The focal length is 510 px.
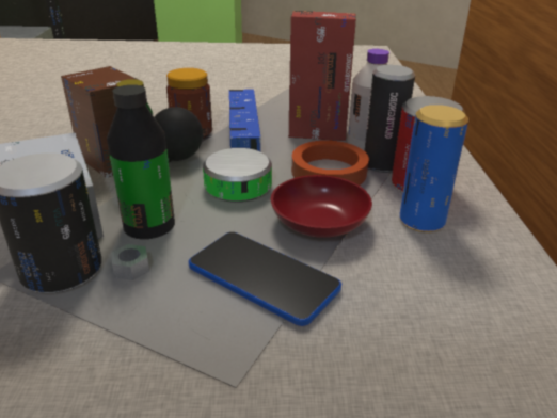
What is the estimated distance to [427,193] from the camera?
0.53m

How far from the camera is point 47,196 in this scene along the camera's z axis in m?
0.42

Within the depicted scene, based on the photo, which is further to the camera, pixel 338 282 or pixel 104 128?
pixel 104 128

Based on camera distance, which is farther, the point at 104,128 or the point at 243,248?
the point at 104,128

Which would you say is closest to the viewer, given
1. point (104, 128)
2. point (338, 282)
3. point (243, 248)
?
point (338, 282)

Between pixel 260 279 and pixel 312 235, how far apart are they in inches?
3.21

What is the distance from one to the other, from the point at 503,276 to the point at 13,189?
17.80 inches

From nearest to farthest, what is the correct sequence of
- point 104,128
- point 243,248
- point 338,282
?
1. point 338,282
2. point 243,248
3. point 104,128

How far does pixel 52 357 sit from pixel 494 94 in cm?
100.3

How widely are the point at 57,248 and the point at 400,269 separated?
1.054ft

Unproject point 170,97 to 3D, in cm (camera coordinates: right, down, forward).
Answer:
(-15.4, -15.9, 72.8)

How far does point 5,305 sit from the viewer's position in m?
0.46

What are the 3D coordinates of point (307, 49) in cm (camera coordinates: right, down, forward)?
(4.1, -22.1, 69.6)

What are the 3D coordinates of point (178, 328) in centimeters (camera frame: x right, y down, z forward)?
(-8.5, 10.2, 43.6)

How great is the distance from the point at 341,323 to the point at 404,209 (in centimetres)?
17.7

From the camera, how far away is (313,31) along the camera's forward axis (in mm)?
682

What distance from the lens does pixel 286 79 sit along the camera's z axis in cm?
101.2

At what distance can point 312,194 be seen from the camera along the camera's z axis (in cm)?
60.5

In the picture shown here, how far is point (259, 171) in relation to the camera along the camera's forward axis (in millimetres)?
604

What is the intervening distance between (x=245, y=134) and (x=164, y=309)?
30.3cm

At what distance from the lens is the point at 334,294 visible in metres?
0.46

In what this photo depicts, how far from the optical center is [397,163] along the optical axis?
625 mm
